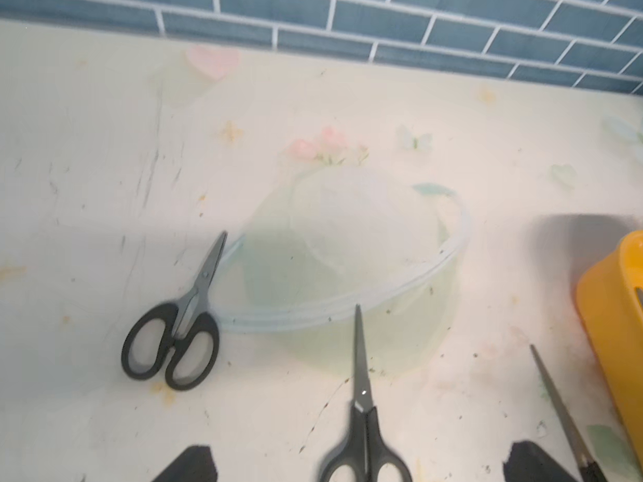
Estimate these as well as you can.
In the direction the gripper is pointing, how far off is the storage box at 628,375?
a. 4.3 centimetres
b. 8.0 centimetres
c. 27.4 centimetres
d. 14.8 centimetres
d
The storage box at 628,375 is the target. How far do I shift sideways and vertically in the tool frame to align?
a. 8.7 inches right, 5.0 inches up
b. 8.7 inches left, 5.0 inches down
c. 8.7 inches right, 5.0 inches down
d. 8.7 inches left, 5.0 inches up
c
